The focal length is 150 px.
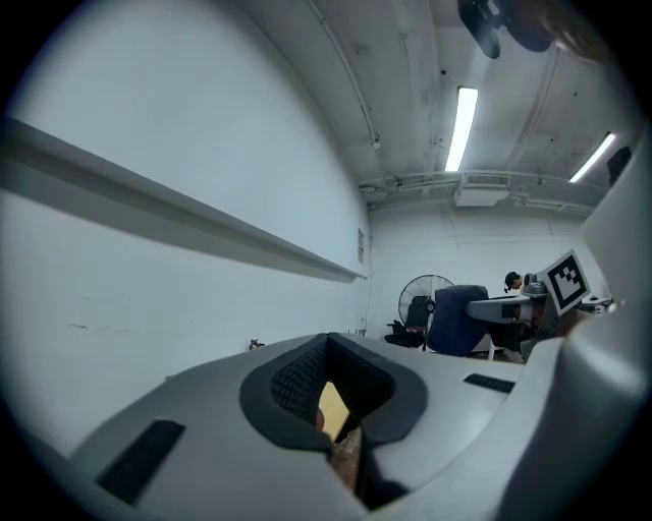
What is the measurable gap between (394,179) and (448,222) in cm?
136.0

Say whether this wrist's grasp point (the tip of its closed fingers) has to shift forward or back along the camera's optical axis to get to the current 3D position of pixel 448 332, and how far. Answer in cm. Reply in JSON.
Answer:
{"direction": "forward", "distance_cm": 7.5}

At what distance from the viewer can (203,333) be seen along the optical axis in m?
0.563

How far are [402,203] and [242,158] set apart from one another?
3228 millimetres

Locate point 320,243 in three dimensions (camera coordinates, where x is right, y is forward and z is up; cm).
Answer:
(-4.7, 125.8, 13.1)

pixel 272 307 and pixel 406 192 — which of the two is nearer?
pixel 272 307

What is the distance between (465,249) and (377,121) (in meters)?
2.514

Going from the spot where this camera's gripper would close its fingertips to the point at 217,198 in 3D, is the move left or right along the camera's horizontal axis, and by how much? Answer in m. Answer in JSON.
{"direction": "left", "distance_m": 0.432}

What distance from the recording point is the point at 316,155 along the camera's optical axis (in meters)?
1.240

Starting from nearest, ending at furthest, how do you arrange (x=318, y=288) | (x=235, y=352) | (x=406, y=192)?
(x=235, y=352) < (x=318, y=288) < (x=406, y=192)

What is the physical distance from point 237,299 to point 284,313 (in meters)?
0.417

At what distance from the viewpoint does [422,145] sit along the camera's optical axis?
165.6 cm

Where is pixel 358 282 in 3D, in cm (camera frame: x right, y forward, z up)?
(55.0, 259.0, -39.4)

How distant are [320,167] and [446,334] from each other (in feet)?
4.925

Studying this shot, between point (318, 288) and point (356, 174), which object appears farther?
point (356, 174)

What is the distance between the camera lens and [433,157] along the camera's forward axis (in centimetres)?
173.8

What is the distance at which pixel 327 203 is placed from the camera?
1414 millimetres

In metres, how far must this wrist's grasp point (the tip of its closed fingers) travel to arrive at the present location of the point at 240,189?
0.724

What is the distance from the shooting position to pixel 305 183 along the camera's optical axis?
42.15 inches

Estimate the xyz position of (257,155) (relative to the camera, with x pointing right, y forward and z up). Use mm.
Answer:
(-356, 666, 542)

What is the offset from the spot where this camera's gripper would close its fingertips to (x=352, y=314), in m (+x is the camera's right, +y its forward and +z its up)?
(0.444, 2.362, -0.880)

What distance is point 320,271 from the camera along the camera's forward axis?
157.6 centimetres

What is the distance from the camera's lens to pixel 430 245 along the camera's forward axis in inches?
100.11

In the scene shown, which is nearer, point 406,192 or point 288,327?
point 288,327

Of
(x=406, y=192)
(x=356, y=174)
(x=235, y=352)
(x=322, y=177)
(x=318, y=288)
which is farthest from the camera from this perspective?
(x=406, y=192)

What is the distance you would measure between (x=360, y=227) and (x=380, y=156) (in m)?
1.175

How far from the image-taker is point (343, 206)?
1.837 m
